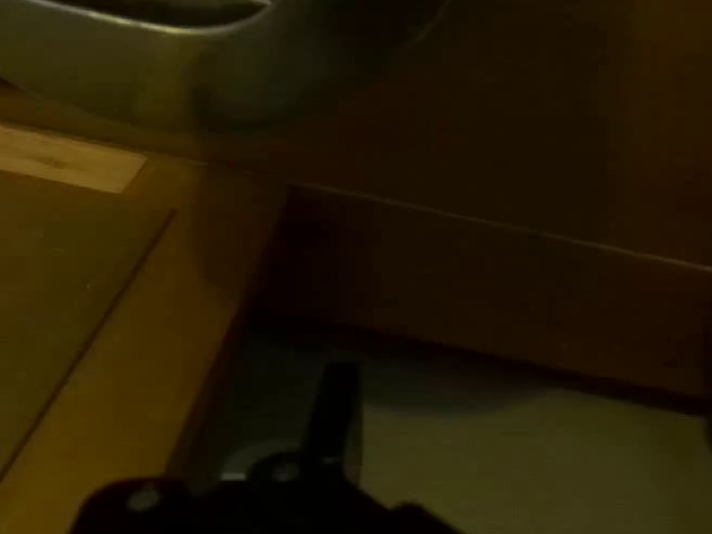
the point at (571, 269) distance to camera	40.4 cm
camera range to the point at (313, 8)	17.6 cm
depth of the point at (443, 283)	42.3 cm
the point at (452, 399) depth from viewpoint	46.2 cm
